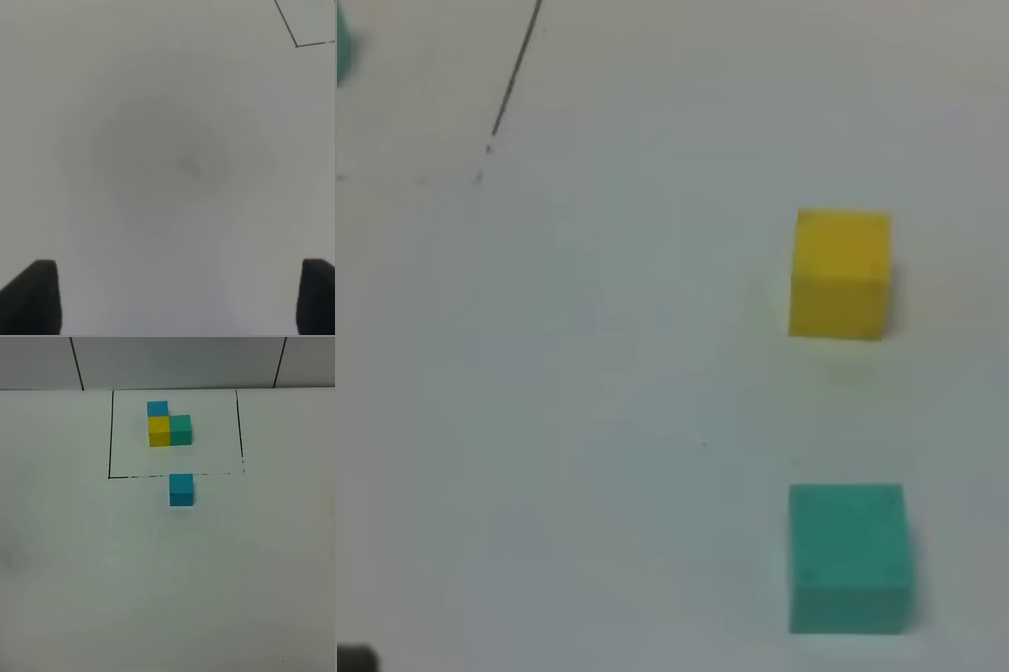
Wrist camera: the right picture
Looking at the yellow cube near x=838, y=271 and the teal cube near x=847, y=557, what sits nearer the lens is the teal cube.
The true width of the yellow cube near x=838, y=271 is 4.0 cm.
The physical width of the teal cube near x=847, y=557 comes out to 4.3 cm.
